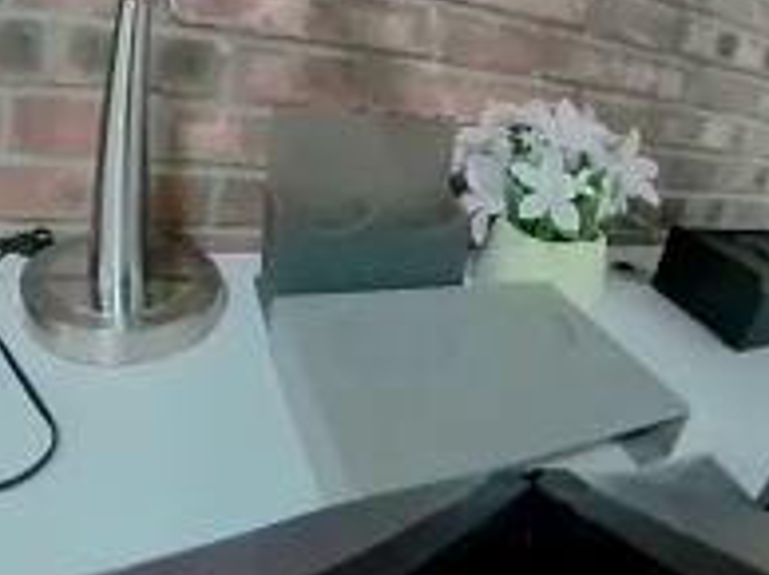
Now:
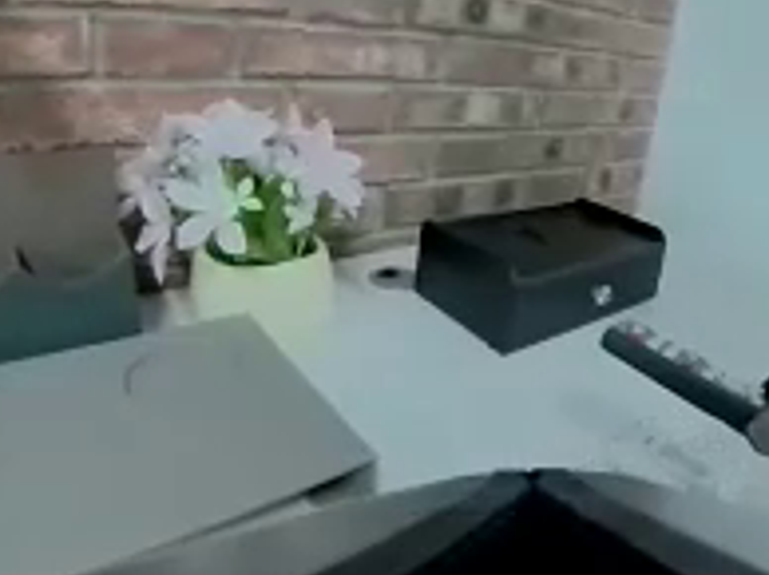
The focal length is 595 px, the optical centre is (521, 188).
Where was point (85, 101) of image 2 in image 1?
[420, 78]
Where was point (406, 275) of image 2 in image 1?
[643, 271]
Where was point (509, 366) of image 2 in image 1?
[740, 363]
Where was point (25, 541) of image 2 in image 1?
[437, 441]
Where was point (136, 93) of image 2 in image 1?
[462, 78]
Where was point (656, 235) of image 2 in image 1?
out of view
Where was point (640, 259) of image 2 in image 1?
out of view
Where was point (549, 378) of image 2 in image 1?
out of view
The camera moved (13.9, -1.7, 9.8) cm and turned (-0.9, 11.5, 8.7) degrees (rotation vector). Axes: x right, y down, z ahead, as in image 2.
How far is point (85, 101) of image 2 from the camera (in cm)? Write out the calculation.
Same point in image 1: (420, 78)
Lens distortion: too large to triangulate
Estimated depth: about 43.2 cm
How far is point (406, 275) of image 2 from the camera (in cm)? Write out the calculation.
Same point in image 1: (643, 271)
Lens distortion: small
Corrected for the turn = (643, 271) rotated by (0.9, -11.5, -8.7) degrees = (532, 250)
Parallax in x = 532 - 406 = 126 px
Pixels from centre = 532 - 521 = 11 px
Depth = (focal length * move right - pixels from centre * move ahead) / parallax = (595 * 13.9 - 11 * 9.8) / 126 = (8270.5 - 107.8) / 126 = 8162.7 / 126 = 64.8 cm
